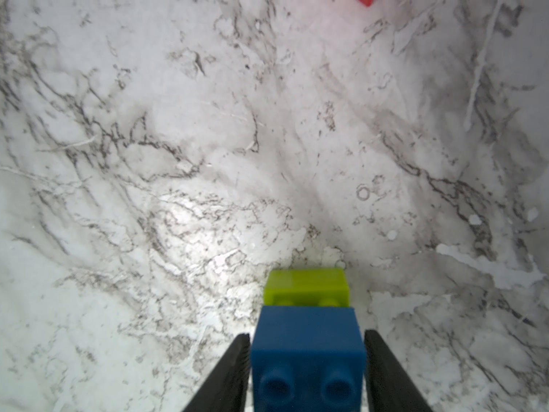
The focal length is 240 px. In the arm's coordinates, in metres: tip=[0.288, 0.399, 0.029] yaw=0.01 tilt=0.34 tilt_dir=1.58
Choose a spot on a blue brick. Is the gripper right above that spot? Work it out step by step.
Blue brick: at (307, 348)
Where the gripper would land: (306, 349)
Offset right in the picture: about 0.000 m
Offset up in the picture: about 0.018 m
Picture right, in the arm's axes = (cos(yaw), sin(yaw)) = (cos(0.01), sin(0.01)) = (1.000, 0.010)
Picture up, in the arm's axes = (-sin(yaw), cos(yaw)) = (-0.010, 1.000)
Move = offset right * picture right + offset up * picture up = 0.000 * (1.000, 0.010) + 0.018 * (-0.010, 1.000) = (0.000, 0.018) m
Target = tip + move = (0.288, 0.399) + (0.000, 0.018) = (0.288, 0.417) m
Length of the move = sqrt(0.000^2 + 0.018^2) = 0.018 m
Lined up (within 0.02 m)? 0.018 < 0.02, so yes
